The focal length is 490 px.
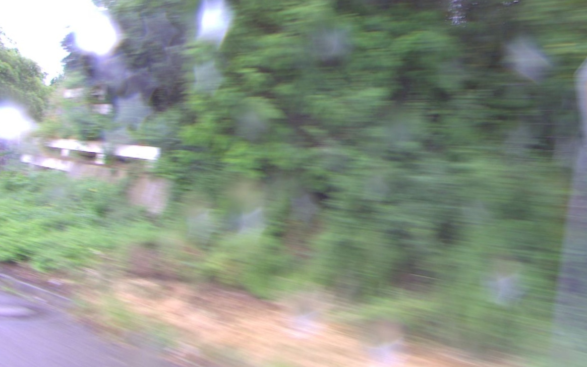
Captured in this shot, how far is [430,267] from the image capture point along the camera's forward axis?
213 inches

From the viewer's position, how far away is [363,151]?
21.7ft

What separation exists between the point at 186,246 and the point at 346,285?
2457 mm

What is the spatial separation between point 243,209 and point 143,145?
15.5 feet

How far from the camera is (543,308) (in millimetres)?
4472

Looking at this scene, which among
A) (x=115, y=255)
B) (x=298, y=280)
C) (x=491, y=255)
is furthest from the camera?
(x=115, y=255)

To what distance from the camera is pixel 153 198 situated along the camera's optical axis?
10.3m

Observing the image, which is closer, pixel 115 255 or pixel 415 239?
pixel 415 239

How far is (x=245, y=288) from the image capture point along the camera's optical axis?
20.7 feet

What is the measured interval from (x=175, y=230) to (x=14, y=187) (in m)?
8.16

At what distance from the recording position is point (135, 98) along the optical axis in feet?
47.8

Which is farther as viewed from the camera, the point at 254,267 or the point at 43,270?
the point at 43,270

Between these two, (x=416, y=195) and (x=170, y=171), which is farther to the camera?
(x=170, y=171)

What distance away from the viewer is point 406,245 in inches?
240

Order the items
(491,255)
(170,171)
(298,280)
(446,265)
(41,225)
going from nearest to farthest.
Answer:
(491,255) → (446,265) → (298,280) → (41,225) → (170,171)

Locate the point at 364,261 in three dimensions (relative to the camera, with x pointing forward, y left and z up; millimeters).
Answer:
(5994, -888, -930)

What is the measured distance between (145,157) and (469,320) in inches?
326

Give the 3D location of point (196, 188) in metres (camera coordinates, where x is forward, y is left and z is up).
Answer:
(10.15, 1.92, -0.12)

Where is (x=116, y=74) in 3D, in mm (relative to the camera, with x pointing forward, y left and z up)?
(15762, 5241, 3112)

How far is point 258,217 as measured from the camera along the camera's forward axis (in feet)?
25.0

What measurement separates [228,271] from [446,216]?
9.47ft

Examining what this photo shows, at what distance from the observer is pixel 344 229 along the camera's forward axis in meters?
6.07

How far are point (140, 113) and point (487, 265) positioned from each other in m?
10.1
